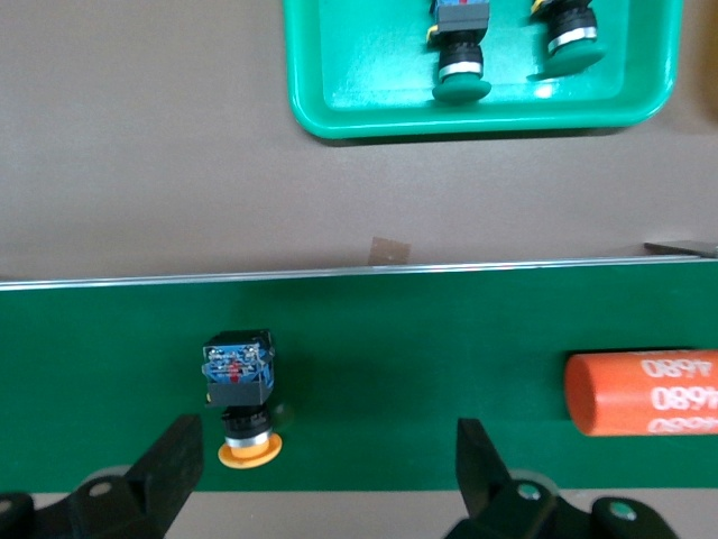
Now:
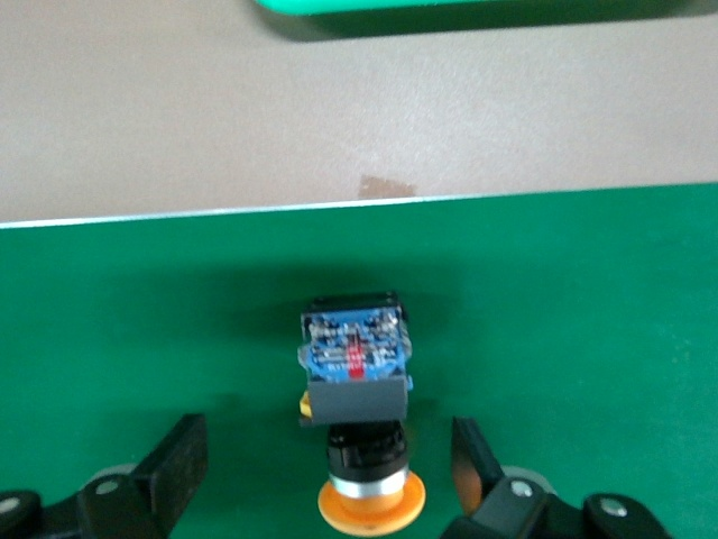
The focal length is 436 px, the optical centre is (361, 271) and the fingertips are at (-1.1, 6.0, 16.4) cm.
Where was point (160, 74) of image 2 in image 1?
[232, 166]
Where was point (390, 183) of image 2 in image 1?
[393, 242]
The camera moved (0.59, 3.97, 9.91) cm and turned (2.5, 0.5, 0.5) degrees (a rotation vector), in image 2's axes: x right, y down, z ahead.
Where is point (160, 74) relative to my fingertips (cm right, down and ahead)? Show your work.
Same point in image 1: (232, 166)
Lens distortion: small
With the camera's turn undone = (232, 166) rotated by (-2.5, -0.5, -0.5) degrees = (228, 187)
Parallax in y = 187 - 74 = 113 px
Pixels from centre = 187 - 271 = -84 px
Depth = (focal length * move down - pixels from centre * move ahead) / parallax = (436 * 3.97 - (-84) * 9.91) / 113 = (1730.92 - (-832.44)) / 113 = 2563.36 / 113 = 22.7 cm
Right of the camera ~ -10.6 cm
Down from the camera ~ -10.4 cm
From the fingertips = (right, down, depth) - fingertips = (-10.6, -10.4, 22.7) - (-1.1, 6.0, 16.4) = (-9.5, -16.4, 6.3) cm
Is that point where the fingertips would close? no
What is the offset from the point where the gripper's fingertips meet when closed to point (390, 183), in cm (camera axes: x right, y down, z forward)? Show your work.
Same point in image 1: (393, 242)
Lens distortion: small
With the camera's turn undone = (393, 242) rotated by (-2.5, -0.5, -0.5) degrees = (389, 261)
Parallax in y = 261 - 183 = 78 px
Pixels from centre = 261 - 271 = -10 px
Depth = (focal length * move down - pixels from centre * move ahead) / parallax = (436 * 3.97 - (-10) * 9.91) / 78 = (1730.92 - (-99.1)) / 78 = 1830.02 / 78 = 23.5 cm
Right of the camera = (x - centre x) * depth / focal length = (390 - 361) * 23.5 / 436 = 1.6 cm
Down from the camera = (y - centre y) * depth / focal length = (183 - 271) * 23.5 / 436 = -4.7 cm
From the fingertips = (right, down, depth) - fingertips = (1.6, -4.7, 23.5) - (-1.1, 6.0, 16.4) = (2.7, -10.7, 7.1) cm
Is that point where the fingertips would close? no
